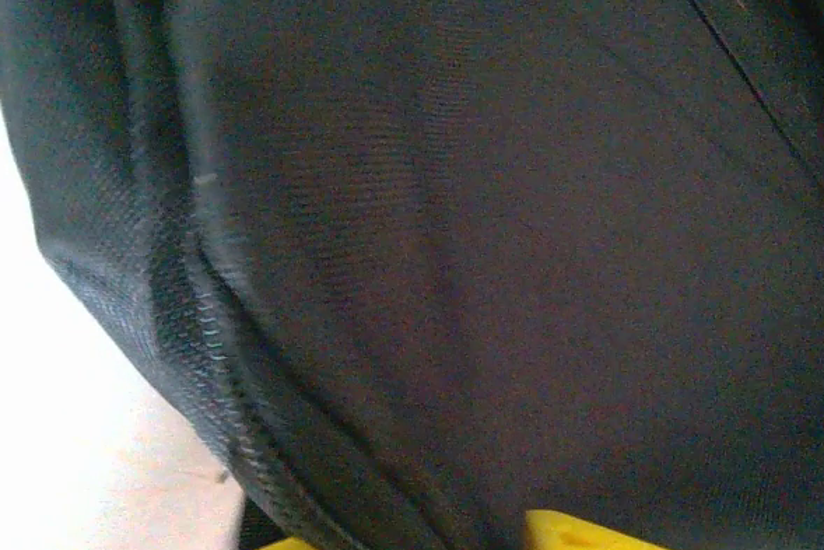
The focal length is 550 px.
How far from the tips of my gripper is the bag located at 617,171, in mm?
106 millimeters
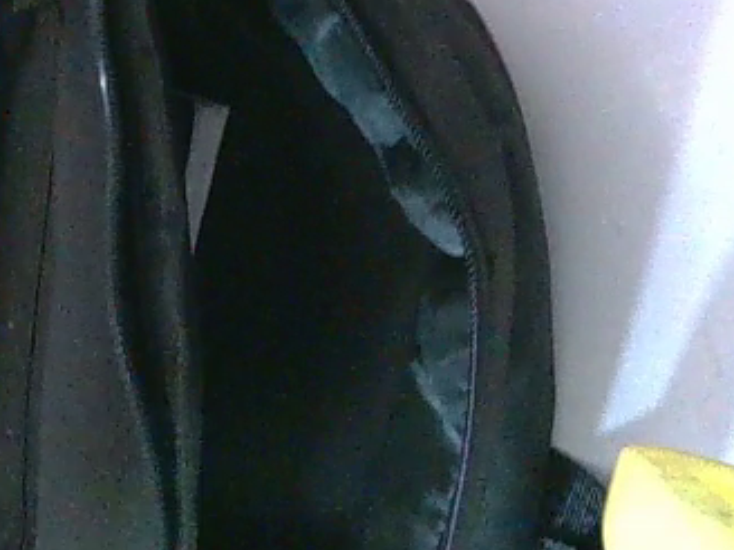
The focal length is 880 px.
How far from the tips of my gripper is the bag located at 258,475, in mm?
198 millimeters
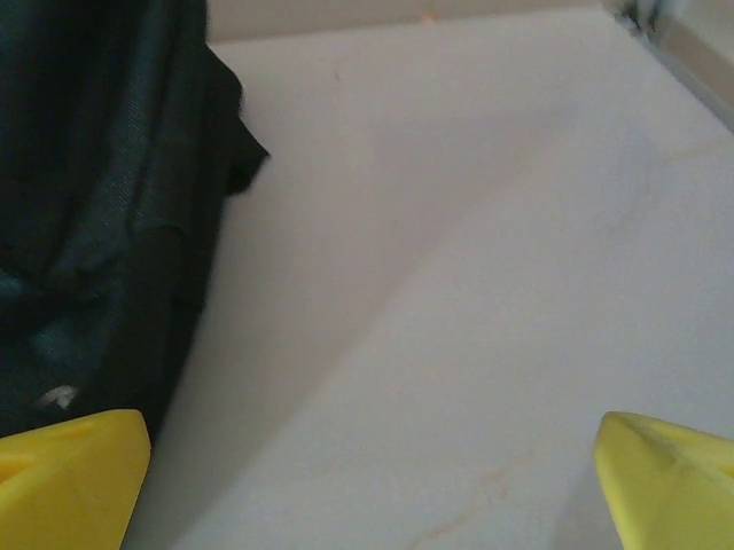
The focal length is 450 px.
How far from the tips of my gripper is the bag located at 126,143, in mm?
155 millimeters
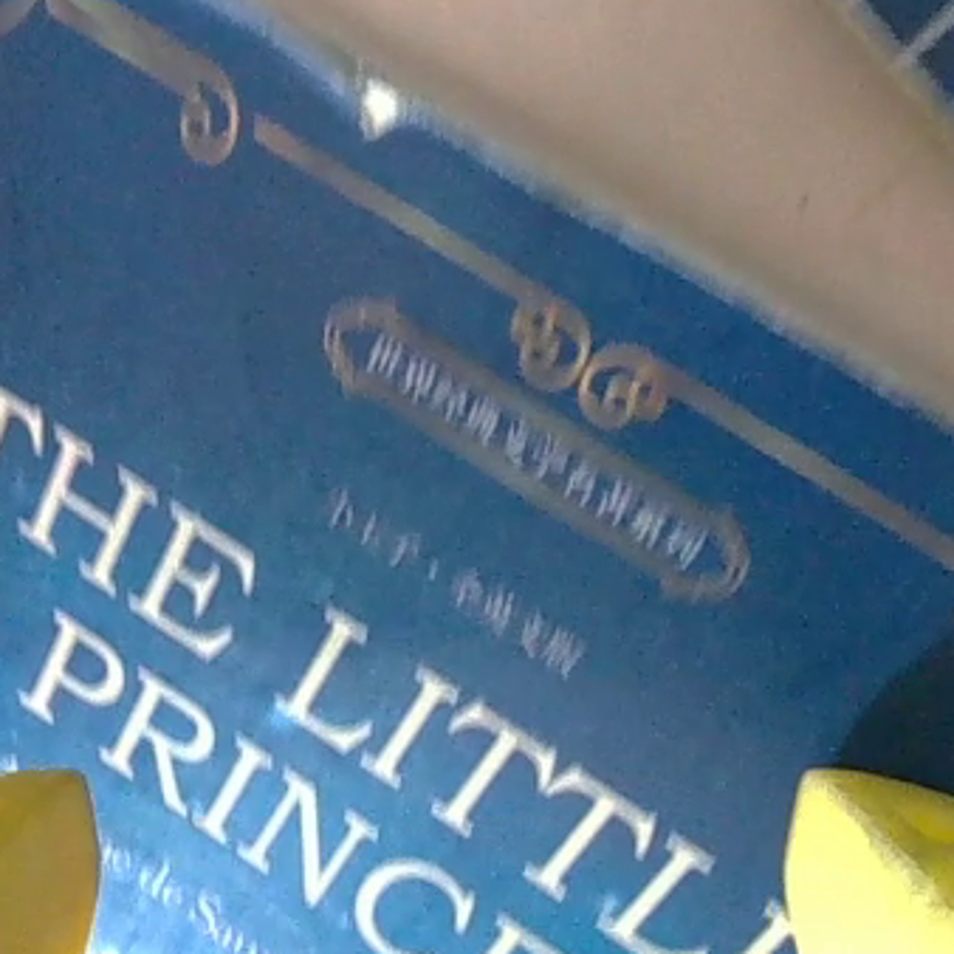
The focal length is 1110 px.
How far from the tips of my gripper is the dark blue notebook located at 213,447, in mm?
39 millimeters
